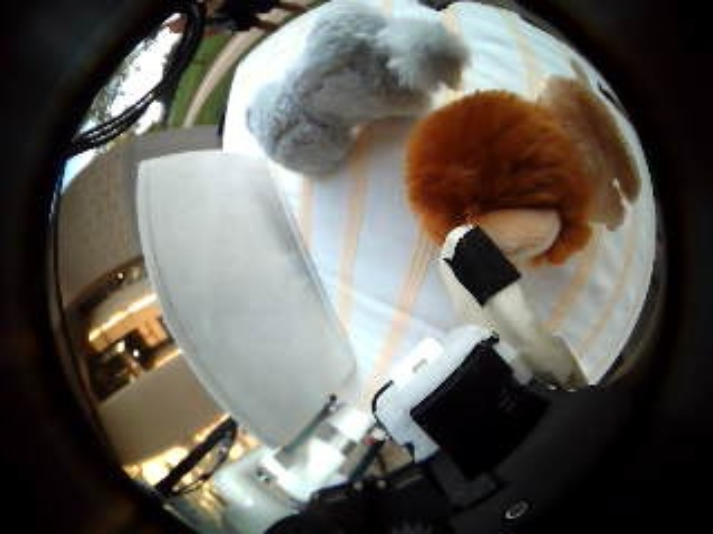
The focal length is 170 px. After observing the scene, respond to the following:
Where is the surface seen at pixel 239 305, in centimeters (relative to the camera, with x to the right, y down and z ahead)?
(-10.2, 3.8, 13.0)

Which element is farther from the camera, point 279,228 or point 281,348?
point 279,228

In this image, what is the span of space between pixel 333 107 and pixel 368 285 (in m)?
0.14

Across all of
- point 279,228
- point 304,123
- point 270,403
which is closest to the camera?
point 304,123

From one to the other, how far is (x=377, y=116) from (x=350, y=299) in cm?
16.6

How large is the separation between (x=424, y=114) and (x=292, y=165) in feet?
0.34

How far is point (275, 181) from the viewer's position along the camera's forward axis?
7.38 inches

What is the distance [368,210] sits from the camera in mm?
139

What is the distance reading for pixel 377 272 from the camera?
15.4cm

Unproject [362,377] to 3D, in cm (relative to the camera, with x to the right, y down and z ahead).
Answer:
(1.1, 17.7, 23.2)

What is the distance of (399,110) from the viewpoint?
0.07 metres

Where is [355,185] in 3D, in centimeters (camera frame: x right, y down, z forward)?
(0.1, -6.6, 13.8)

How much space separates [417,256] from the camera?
0.13 m

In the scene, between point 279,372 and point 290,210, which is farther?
point 290,210

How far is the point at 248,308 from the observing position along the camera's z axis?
13.5 cm

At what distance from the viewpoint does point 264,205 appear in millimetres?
170

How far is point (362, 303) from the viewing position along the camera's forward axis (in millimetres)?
178

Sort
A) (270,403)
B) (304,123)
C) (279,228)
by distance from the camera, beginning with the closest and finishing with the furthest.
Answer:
(304,123) → (270,403) → (279,228)

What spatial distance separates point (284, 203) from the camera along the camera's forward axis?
0.19m

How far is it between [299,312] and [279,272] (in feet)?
0.16

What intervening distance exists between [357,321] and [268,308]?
0.324ft

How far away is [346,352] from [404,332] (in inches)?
3.73
